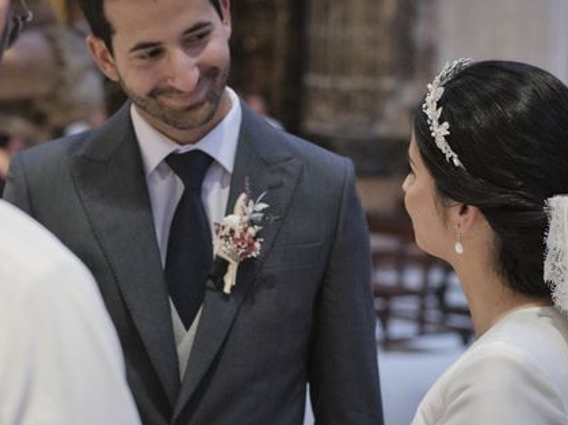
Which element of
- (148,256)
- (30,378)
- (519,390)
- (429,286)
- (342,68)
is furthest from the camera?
(342,68)

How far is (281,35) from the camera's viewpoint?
46.5ft

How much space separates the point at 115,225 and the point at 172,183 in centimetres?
16

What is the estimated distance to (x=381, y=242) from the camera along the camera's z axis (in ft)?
39.9

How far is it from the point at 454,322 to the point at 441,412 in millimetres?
8066

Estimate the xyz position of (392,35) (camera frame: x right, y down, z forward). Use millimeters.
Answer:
(1134, -1849, 12936)

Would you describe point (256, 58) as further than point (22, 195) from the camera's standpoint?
Yes

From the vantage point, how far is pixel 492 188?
2.14m

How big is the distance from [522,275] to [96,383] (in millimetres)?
1116

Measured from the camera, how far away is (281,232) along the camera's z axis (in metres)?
2.55

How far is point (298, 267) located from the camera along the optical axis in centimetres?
254

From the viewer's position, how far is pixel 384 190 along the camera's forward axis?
12727 mm

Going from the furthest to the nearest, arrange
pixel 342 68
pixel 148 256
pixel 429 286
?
pixel 342 68 → pixel 429 286 → pixel 148 256

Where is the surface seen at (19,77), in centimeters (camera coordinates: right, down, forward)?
(-118, -60, 554)

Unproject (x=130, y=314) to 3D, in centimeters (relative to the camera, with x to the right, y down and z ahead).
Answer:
(-30, 20, 244)

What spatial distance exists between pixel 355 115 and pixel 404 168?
0.77 meters

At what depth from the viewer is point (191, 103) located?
98.6 inches

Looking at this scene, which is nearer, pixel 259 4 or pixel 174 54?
pixel 174 54

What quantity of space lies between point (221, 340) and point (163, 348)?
0.38 feet

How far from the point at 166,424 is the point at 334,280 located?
0.45m

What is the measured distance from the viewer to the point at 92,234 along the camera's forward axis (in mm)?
2518

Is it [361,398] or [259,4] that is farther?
[259,4]

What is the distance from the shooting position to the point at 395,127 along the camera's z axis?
12922 mm
